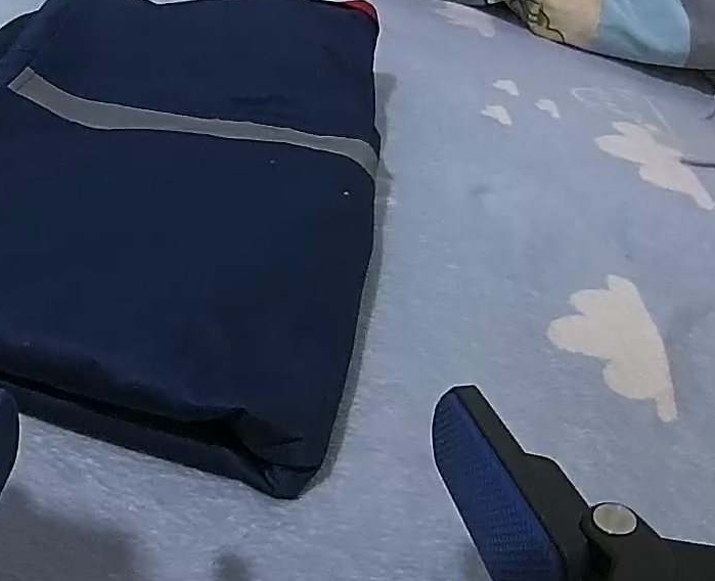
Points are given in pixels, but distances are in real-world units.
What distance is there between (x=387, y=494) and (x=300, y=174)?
0.163m

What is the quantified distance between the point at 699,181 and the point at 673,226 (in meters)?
0.119

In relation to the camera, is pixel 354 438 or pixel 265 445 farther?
pixel 354 438

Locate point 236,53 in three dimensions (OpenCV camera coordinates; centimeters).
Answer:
(-7.3, -14.9, 37.1)

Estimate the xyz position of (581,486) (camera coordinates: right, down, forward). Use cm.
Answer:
(10.6, 9.0, 26.7)

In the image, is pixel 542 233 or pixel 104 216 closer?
pixel 104 216

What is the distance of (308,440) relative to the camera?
23.2 centimetres

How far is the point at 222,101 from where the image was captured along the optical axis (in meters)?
0.343

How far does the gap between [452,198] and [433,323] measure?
11.6cm

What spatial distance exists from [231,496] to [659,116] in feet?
2.012

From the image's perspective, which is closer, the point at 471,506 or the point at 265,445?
the point at 471,506

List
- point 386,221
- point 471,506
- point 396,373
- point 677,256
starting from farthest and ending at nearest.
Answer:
1. point 677,256
2. point 386,221
3. point 396,373
4. point 471,506

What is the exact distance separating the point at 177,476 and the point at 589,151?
0.431 m

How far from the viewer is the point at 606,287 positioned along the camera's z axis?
376 mm

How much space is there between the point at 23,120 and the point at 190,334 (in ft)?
0.540

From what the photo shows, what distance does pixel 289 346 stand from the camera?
0.248 meters

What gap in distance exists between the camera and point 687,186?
0.517 m

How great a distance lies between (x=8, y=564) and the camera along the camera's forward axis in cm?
18.5

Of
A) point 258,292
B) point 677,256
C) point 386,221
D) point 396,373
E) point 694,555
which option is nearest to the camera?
point 694,555

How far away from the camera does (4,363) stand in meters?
0.205

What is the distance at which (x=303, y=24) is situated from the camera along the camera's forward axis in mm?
400

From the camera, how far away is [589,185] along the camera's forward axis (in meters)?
0.466

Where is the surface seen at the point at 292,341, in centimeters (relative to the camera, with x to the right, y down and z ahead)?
(-2.6, 2.0, 25.0)
